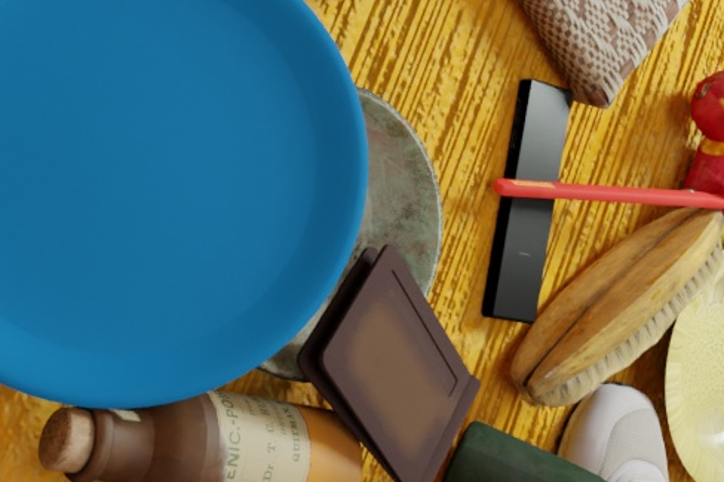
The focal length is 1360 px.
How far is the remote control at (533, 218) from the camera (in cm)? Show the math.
Opposite edges: (547, 82), (507, 319)
True size across the view ≈ 15.0 cm
Size in the image = √((547 − 507)² + (319 − 82)²) = 240 px
Depth = focal length × true size / size in the image = 1360 × 15.0 / 240 = 85.0 cm
